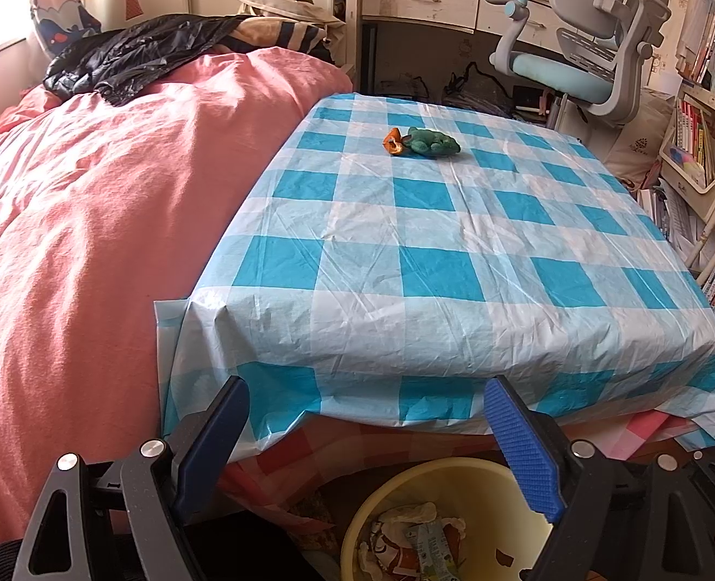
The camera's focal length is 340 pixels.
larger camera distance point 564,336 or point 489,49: point 489,49
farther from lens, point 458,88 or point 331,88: point 458,88
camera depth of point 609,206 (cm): 32.7
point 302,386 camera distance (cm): 21.8
